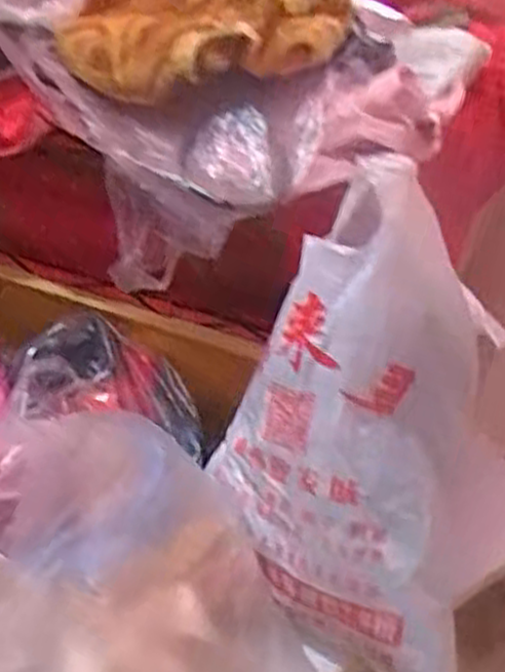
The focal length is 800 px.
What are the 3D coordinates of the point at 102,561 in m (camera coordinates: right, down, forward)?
(-0.101, 0.152, 0.540)

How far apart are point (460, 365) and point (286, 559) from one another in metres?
0.20

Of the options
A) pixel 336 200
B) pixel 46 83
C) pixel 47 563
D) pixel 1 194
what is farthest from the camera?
pixel 1 194

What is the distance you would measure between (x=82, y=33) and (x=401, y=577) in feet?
1.75

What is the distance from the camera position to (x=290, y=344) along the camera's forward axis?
576mm

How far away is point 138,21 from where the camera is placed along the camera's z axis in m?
0.74

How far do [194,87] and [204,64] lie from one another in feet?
0.07

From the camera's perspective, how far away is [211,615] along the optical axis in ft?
1.80

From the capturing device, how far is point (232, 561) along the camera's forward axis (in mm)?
558

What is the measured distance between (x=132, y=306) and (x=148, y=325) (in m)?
0.03

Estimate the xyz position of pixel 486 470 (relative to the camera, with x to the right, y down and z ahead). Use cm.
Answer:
(21.1, 12.1, 74.6)

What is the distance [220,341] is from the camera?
2.574 ft

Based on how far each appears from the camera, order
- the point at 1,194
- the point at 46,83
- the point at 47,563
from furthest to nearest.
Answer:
1. the point at 1,194
2. the point at 46,83
3. the point at 47,563

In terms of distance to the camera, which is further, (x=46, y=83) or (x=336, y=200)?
(x=46, y=83)

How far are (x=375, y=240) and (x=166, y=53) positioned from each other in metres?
0.25

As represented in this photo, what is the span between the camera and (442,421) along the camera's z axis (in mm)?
656

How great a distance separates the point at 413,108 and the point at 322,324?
0.21m

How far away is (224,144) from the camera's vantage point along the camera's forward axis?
0.64m

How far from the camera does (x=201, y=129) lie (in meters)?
0.65

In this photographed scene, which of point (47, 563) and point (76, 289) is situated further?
point (76, 289)

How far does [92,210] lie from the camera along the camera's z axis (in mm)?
747

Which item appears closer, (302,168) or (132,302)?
(302,168)

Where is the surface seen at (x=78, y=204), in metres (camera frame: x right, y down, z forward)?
(-0.165, -0.125, 0.752)
